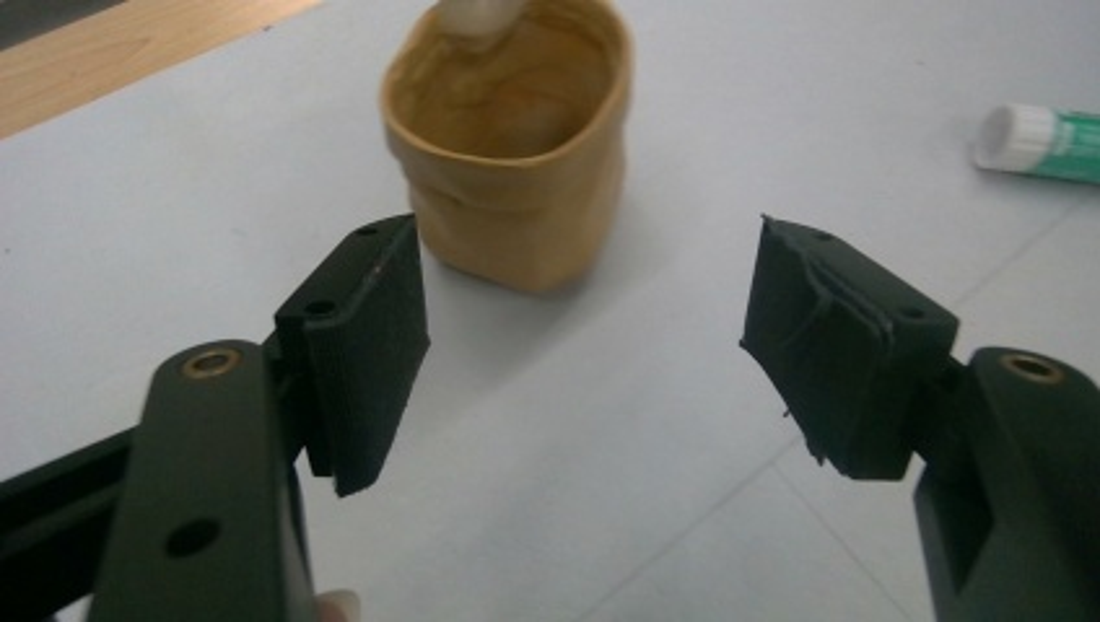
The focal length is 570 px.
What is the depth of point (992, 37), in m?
0.26
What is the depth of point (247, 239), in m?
0.22
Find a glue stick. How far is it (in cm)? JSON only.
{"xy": [1036, 141], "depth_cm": 21.3}
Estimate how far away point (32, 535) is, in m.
0.06
